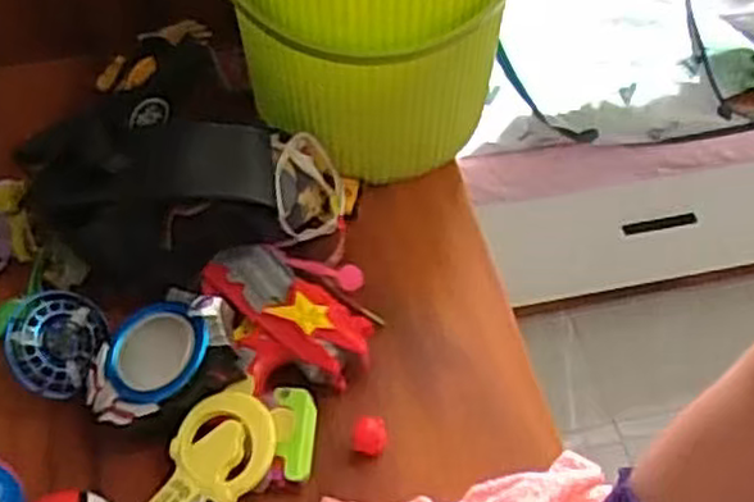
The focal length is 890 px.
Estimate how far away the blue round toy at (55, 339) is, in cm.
68.6
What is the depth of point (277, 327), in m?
0.689
